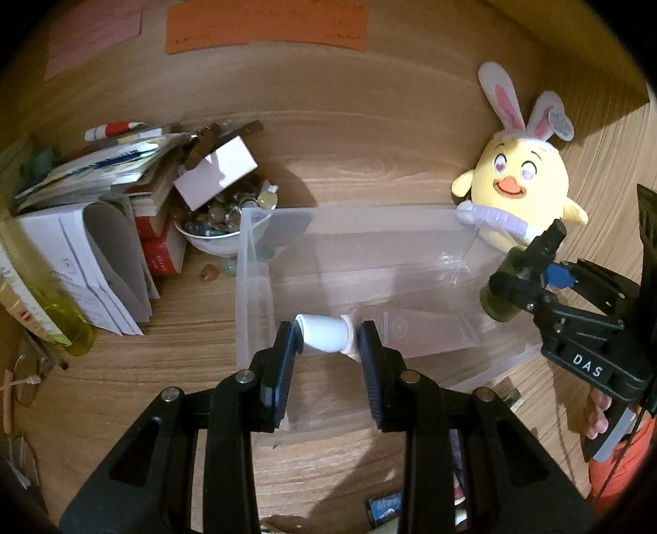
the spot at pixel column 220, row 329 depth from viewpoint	20 centimetres.
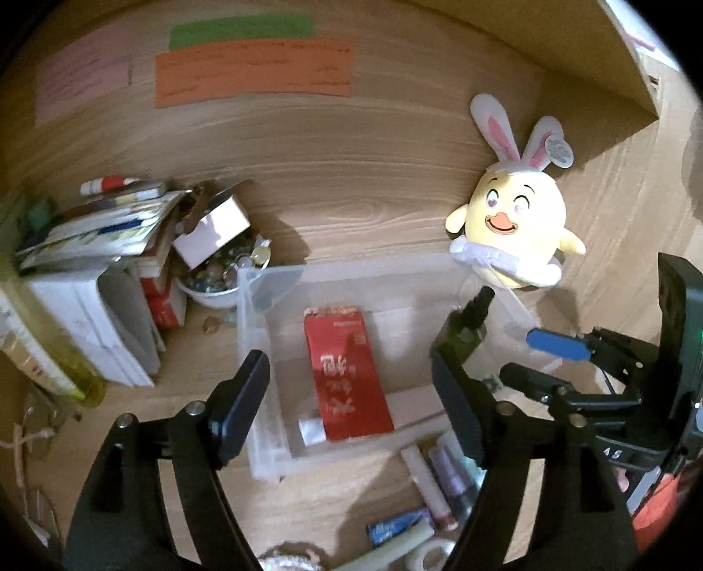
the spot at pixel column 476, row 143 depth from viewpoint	33 centimetres.
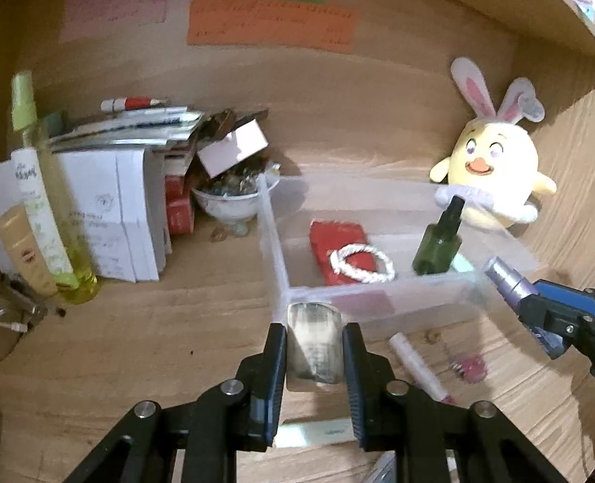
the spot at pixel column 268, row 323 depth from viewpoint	24 centimetres.
